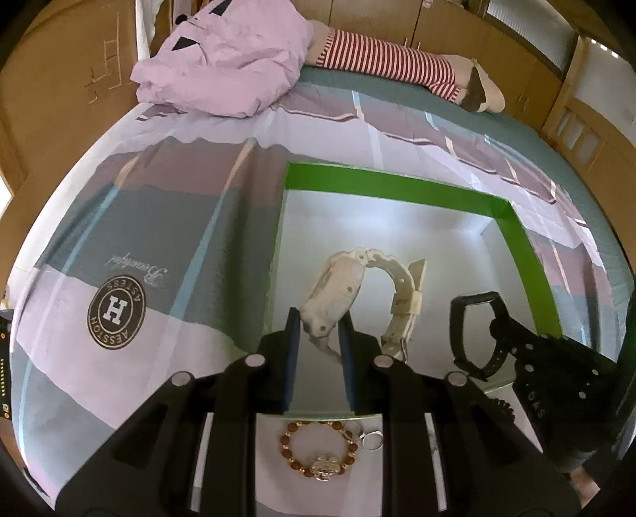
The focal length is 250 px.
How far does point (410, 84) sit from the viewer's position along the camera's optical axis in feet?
2.38

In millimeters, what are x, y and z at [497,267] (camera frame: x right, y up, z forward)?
(234, -18, 256)

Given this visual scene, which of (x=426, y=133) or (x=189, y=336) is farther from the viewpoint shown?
(x=426, y=133)

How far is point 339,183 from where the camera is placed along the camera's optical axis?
236mm

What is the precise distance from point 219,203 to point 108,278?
163 mm

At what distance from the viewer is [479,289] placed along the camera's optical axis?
24.4 cm

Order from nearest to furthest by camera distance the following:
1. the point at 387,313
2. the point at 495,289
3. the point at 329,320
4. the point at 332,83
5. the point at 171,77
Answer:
the point at 329,320 → the point at 387,313 → the point at 495,289 → the point at 171,77 → the point at 332,83

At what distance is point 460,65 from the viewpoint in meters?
0.63

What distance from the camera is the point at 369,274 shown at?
0.24 metres

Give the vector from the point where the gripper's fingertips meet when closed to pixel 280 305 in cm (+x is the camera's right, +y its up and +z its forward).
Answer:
(-3.3, -1.2, 8.3)

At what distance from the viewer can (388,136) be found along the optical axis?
41.4 centimetres

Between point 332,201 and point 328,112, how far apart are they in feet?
0.98

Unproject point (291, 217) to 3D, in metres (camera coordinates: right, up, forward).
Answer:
(-0.029, 0.040, 0.271)

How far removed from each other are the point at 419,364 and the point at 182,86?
0.55 metres

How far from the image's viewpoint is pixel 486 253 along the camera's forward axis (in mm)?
275

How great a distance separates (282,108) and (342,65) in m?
0.47

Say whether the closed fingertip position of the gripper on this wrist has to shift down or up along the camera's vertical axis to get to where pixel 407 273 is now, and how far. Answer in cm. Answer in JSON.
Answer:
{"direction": "up", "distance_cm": 2.2}

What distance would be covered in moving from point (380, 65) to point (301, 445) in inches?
39.89

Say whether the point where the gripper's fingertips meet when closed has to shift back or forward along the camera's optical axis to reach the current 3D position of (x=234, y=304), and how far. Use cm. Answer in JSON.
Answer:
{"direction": "forward", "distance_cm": 7.0}

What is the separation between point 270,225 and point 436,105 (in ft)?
2.37

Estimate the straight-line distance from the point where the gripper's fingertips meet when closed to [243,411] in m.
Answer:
0.08

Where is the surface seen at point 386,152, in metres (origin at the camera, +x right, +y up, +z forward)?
(0.116, 0.170, 0.376)

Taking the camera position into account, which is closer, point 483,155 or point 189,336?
point 189,336

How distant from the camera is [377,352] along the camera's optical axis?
0.284 ft

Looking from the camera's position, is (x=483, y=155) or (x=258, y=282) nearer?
(x=258, y=282)

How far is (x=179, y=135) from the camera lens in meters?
0.35

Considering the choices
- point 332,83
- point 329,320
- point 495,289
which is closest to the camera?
point 329,320
